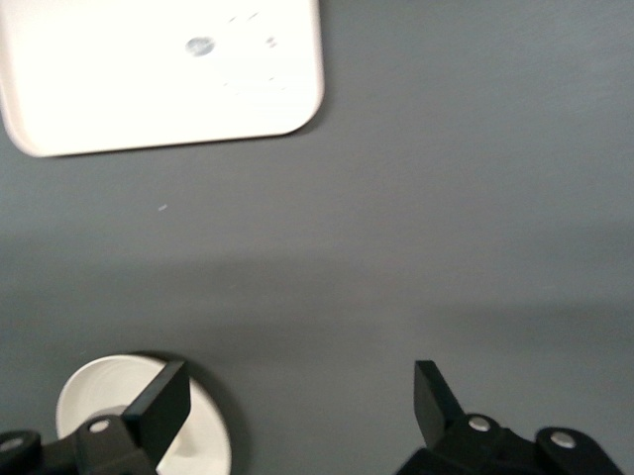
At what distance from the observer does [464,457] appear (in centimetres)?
9.2

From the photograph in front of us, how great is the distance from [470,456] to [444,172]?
258mm

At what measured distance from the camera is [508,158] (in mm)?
306

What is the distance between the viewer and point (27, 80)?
0.363 metres

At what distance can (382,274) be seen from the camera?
34.4 centimetres

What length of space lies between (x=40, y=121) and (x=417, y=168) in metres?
0.362

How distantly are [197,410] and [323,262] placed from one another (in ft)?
0.677

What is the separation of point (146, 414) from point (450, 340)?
11.39 inches

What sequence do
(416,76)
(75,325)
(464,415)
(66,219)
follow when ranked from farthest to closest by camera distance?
(75,325) → (66,219) → (416,76) → (464,415)

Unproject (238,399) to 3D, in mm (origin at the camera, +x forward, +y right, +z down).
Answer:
(401, -85, 168)

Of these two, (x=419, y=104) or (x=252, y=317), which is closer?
(x=419, y=104)

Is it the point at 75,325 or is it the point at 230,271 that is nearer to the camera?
the point at 230,271

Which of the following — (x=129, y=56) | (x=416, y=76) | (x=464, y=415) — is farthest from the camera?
(x=129, y=56)

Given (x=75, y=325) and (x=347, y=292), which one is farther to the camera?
(x=75, y=325)

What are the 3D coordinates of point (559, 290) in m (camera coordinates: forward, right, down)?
(0.321, 0.202, 0.043)

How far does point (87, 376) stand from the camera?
403 millimetres

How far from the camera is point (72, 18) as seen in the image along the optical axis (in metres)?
0.342

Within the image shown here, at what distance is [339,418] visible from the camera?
384mm

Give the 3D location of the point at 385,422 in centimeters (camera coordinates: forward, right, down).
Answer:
(37.6, 6.5, 18.1)

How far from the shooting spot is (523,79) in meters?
0.292

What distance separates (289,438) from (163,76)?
37.5 centimetres

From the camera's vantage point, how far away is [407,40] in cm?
30.1

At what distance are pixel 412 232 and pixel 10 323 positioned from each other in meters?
0.455
